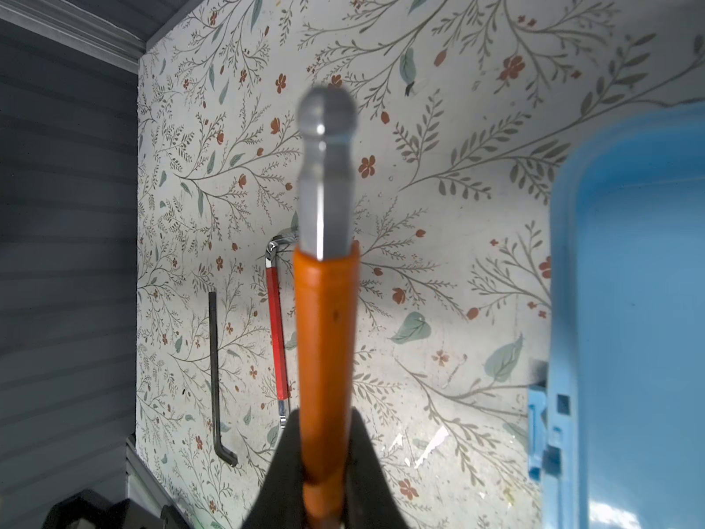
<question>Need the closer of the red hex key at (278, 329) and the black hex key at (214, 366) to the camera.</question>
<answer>The red hex key, I think.</answer>
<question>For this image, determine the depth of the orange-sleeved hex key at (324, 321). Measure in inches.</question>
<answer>The orange-sleeved hex key at (324, 321) sits about 2.1 inches away.</answer>
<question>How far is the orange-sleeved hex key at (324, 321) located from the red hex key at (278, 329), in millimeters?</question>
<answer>264 millimeters or so.</answer>
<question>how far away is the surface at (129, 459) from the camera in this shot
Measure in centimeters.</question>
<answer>Around 57.5 centimeters.</answer>
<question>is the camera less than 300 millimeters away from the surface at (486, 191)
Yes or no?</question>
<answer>yes</answer>
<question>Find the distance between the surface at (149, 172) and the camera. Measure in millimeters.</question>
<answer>Looks like 490 millimeters.</answer>
